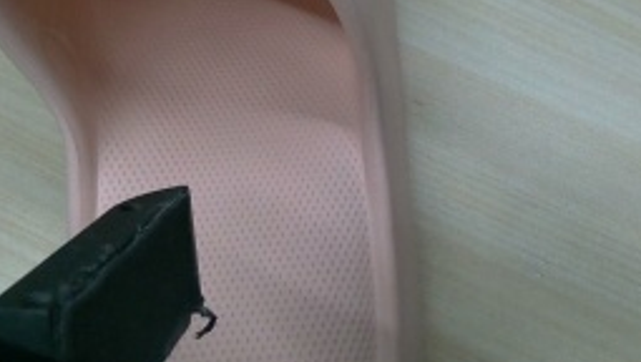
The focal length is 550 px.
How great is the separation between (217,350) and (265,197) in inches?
1.65

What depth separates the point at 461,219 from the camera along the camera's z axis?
0.543ft

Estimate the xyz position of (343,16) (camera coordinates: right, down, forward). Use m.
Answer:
(0.006, -0.038, 0.128)

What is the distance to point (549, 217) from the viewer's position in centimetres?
16.2

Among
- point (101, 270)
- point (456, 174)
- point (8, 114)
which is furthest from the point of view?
point (8, 114)

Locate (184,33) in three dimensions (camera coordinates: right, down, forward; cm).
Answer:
(-4.1, -4.5, 17.4)

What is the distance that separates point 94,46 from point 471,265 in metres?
0.13

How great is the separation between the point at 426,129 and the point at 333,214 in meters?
0.05

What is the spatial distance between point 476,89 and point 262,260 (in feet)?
0.29

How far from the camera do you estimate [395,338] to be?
137mm

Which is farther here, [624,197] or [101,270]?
[624,197]

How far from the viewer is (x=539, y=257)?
0.16 m

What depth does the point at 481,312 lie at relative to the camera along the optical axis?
15.7cm

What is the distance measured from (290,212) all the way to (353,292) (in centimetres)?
2.8

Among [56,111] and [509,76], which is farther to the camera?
[509,76]

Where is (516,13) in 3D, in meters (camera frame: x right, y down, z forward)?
(0.068, -0.058, 0.183)

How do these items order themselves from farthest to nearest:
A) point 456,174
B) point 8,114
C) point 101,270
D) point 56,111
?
point 8,114
point 456,174
point 56,111
point 101,270

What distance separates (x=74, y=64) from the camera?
15.4cm

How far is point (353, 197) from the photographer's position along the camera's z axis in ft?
0.49

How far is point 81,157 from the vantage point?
0.15m

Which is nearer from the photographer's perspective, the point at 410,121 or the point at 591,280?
the point at 591,280

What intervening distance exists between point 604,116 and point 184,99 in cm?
13.2

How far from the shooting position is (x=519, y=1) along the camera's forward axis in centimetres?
18.4
